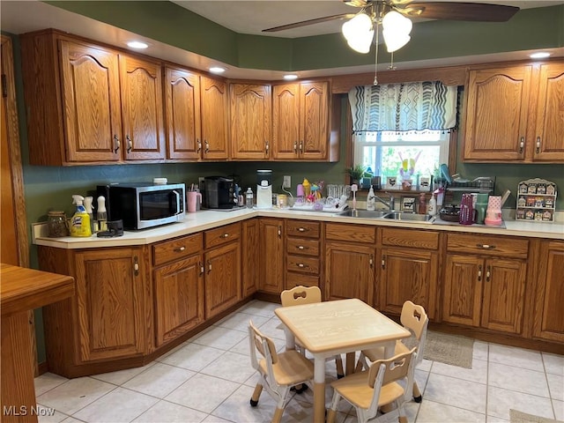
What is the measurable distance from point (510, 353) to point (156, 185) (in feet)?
9.62

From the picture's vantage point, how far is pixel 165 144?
320 cm

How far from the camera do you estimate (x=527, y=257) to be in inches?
115

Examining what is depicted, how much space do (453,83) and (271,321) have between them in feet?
8.44

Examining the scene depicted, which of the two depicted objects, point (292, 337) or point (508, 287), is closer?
point (292, 337)

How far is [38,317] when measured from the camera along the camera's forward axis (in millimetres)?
2639

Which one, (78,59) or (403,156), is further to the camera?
(403,156)

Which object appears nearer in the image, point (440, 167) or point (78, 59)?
point (78, 59)

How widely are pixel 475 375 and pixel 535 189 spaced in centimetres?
162

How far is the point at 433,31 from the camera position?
3.12 meters

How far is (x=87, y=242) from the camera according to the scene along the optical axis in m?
2.46

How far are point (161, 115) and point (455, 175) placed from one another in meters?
2.59

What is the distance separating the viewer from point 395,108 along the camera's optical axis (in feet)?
12.2

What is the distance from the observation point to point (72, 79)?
2.46 metres

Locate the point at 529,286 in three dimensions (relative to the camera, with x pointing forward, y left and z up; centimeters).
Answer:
(294, -183, -56)

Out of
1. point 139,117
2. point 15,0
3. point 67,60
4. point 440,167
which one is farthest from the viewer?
point 440,167

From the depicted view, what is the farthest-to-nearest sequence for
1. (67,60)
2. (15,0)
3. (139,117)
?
(139,117), (67,60), (15,0)

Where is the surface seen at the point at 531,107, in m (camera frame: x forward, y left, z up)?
(3.05, -1.92, 0.80)

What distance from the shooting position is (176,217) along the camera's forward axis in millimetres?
3100

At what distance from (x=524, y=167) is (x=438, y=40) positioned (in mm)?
1304

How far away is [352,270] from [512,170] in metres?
1.62

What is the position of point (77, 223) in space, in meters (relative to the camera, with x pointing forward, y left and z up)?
(2.56, 1.32, -0.08)

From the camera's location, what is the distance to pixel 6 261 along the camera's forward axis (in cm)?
244
